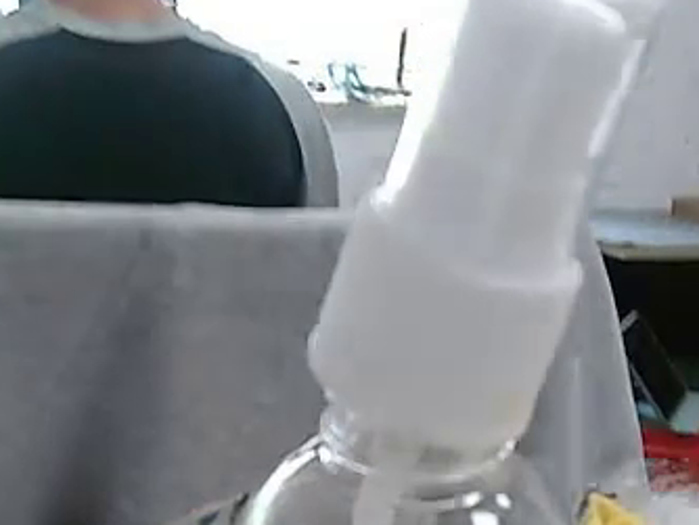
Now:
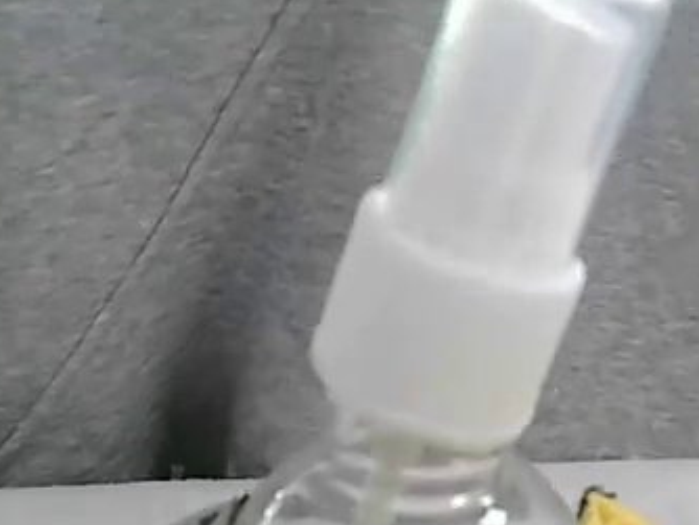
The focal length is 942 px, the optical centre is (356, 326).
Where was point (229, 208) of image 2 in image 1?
[80, 425]
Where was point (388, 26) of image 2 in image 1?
[170, 315]
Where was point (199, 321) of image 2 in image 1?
[64, 496]
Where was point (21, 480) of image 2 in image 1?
out of view
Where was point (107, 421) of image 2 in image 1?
out of view
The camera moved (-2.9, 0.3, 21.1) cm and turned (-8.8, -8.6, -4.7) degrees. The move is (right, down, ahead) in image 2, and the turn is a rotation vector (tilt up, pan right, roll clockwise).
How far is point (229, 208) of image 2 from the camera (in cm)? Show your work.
Same point in image 1: (80, 425)
Lens distortion: small
Without the rotation = (80, 425) rotated by (8.8, 8.6, 4.7) degrees = (228, 263)
Disparity in y = 263 - 208 = 55 px
Pixels from centre = 263 - 326 = -63 px
Depth = (focal length * move down - pixels from centre * move ahead) / disparity = (942 * 0.3 - (-63) * 21.1) / 55 = (282.6 - (-1329.3)) / 55 = 1611.9 / 55 = 29.3 cm
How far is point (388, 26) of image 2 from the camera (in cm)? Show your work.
Same point in image 1: (170, 315)
Lens distortion: small
Without the rotation = (170, 315) rotated by (8.8, 8.6, 4.7) degrees = (320, 161)
Disparity in y = 161 - 26 = 135 px
Pixels from centre = 161 - 326 = -165 px
Depth = (focal length * move down - pixels from centre * move ahead) / disparity = (942 * 0.3 - (-165) * 21.1) / 135 = (282.6 - (-3481.5)) / 135 = 3764.1 / 135 = 27.9 cm
